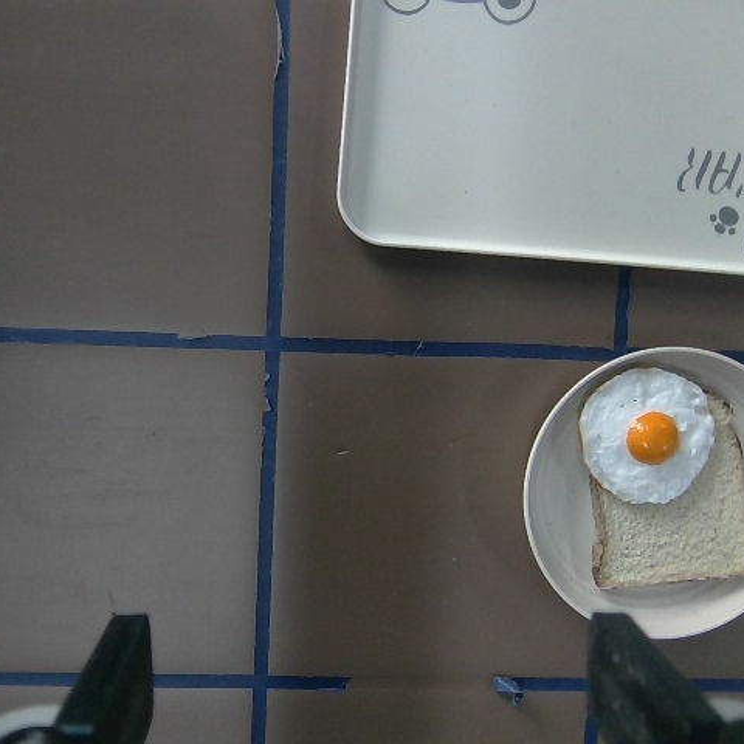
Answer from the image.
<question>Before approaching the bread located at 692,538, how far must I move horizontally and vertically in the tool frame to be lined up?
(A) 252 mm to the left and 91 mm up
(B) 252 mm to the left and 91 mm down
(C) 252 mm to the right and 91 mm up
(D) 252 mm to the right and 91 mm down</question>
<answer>D</answer>
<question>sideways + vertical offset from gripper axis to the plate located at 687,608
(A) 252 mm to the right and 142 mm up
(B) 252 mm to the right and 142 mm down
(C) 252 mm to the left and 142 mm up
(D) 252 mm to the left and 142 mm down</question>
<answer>B</answer>
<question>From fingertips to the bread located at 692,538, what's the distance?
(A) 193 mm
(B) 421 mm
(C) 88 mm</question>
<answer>B</answer>
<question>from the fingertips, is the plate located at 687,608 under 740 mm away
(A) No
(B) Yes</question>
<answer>B</answer>
